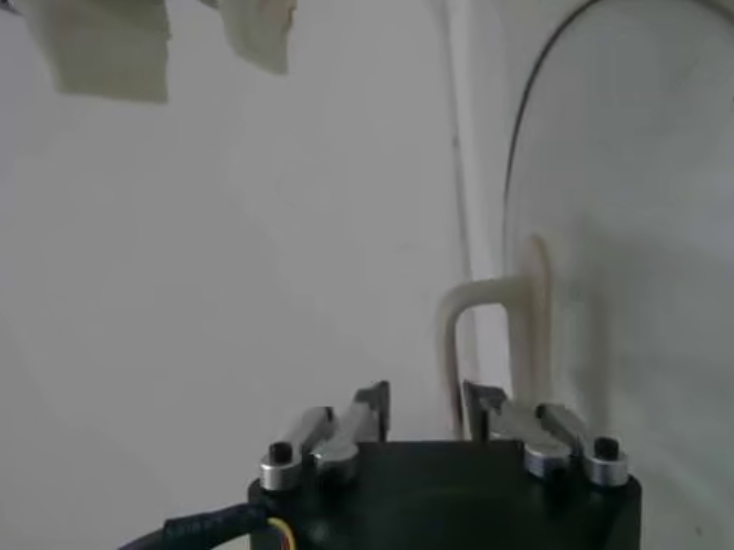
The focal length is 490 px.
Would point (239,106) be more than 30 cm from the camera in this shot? yes
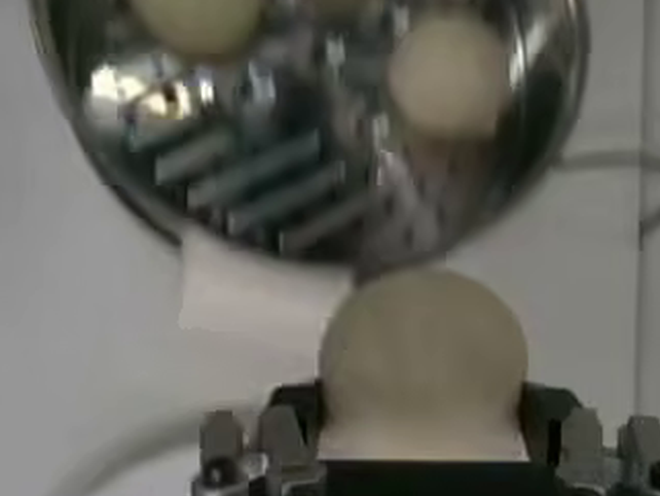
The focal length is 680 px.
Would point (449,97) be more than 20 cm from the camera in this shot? yes
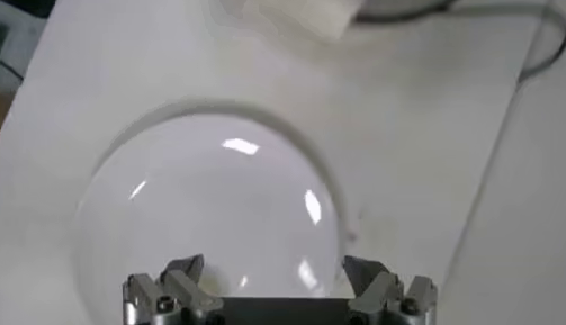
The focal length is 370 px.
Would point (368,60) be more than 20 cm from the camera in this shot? yes
